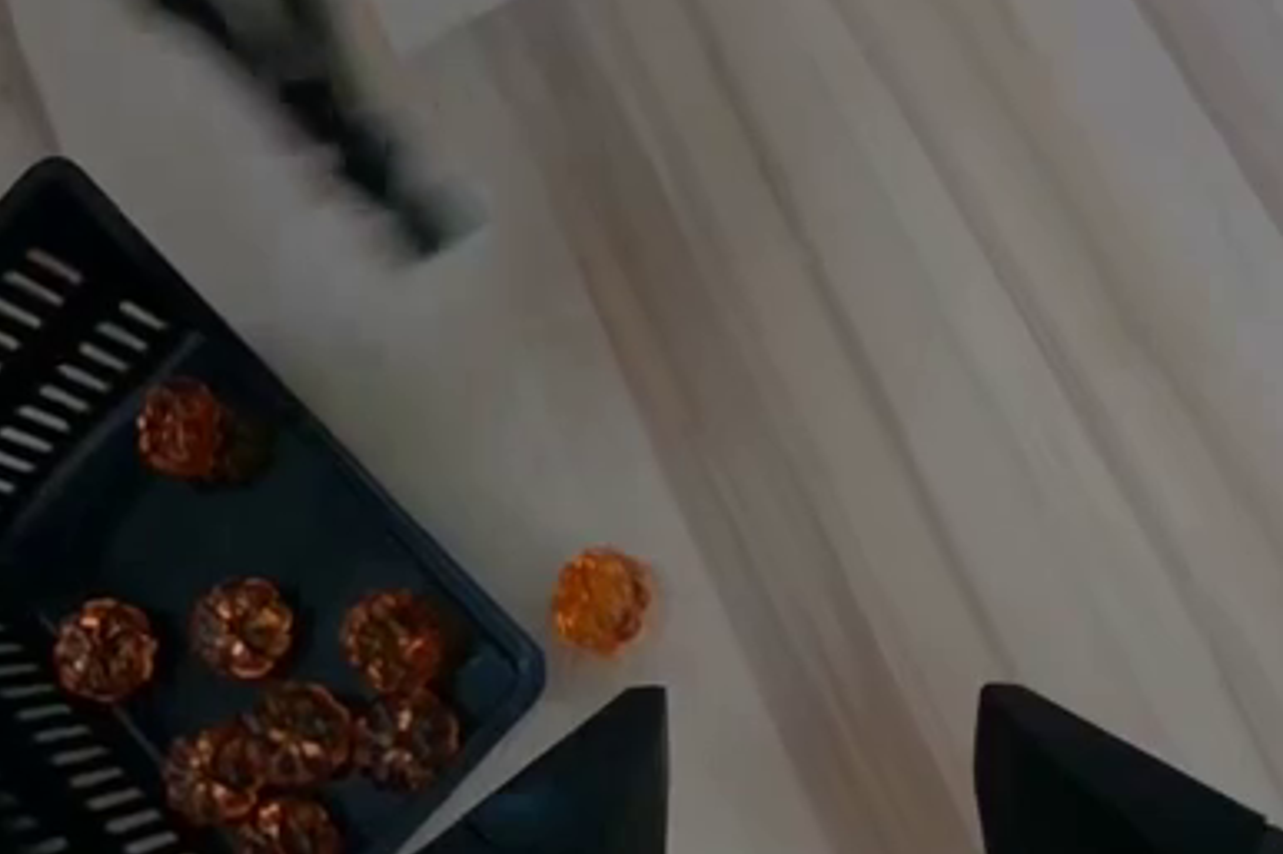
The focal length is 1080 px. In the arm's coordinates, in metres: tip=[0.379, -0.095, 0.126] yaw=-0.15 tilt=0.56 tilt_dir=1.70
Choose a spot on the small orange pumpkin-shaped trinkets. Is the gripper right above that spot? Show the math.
Small orange pumpkin-shaped trinkets: pixel (274, 706)
Where the gripper would land: (864, 743)
Error right in the picture ≈ -0.135 m
Error up in the picture ≈ 0.009 m
Picture right, in the arm's axes = (cos(yaw), sin(yaw)) = (cos(-0.15), sin(-0.15)) = (0.989, -0.149)
Picture up, in the arm's axes = (-sin(yaw), cos(yaw)) = (0.149, 0.989)
Move = error right · picture right + error up · picture up = -0.135 · (0.989, -0.149) + 0.009 · (0.149, 0.989) = (-0.132, 0.029) m
New position = tip + move = (0.379, -0.095) + (-0.132, 0.029) = (0.247, -0.066) m
Distance to move = √((-0.132)² + 0.029²) = 0.135 m
Lined up (within 0.02 m)? 0.135 ≥ 0.02, so no
